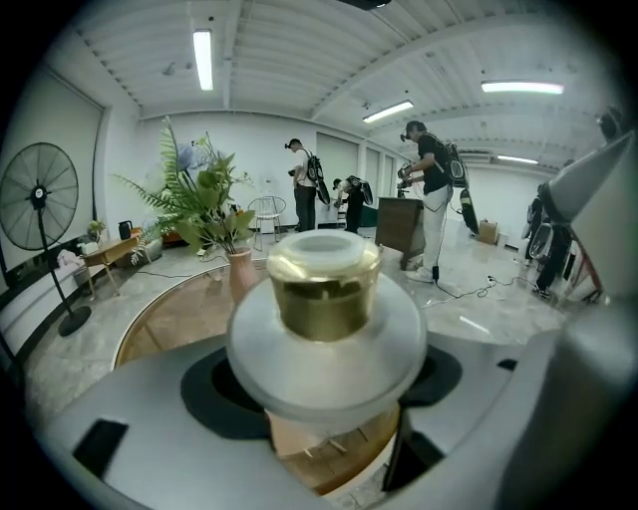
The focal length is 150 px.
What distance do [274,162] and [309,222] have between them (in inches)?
67.41

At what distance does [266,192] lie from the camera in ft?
9.251

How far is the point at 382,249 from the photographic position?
168.0 centimetres

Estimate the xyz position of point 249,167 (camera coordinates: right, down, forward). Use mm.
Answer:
(-1500, -1825, 2726)

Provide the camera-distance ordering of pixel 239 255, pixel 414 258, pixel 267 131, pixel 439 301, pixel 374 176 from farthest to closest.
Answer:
pixel 374 176, pixel 267 131, pixel 414 258, pixel 439 301, pixel 239 255

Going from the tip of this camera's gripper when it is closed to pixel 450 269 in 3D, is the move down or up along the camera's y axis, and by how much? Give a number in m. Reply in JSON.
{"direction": "down", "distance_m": 0.129}

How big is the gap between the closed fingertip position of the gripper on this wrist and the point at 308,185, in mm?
2465

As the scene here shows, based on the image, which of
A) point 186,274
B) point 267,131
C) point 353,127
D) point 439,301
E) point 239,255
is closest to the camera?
point 239,255

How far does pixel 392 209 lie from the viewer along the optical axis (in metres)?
1.490

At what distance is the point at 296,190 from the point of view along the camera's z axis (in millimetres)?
2353

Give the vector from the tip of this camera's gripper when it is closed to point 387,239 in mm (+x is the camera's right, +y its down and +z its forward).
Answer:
(739, -224, 1508)

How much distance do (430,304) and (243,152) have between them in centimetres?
382.3

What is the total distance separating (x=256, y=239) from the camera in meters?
2.513

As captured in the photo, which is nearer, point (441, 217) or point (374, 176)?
point (441, 217)

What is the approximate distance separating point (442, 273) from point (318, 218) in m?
2.709

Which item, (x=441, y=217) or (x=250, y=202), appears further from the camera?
(x=250, y=202)

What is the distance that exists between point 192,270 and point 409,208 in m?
2.323

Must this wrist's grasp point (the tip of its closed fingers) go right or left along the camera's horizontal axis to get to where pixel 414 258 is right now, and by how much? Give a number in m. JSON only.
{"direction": "right", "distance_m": 1.071}

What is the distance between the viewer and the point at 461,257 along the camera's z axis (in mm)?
1923

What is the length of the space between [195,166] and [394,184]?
19.879 feet

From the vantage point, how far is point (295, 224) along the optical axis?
3.662 m

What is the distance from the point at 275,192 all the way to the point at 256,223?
0.848 meters

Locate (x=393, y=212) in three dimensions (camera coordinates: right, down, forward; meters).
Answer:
(0.768, -0.449, 1.487)

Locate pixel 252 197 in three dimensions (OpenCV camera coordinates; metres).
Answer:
(-1.475, -1.228, 2.961)

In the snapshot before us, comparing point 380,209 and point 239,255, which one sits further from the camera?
point 380,209

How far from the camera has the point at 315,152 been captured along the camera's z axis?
3.352 metres

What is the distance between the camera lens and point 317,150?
344.7cm
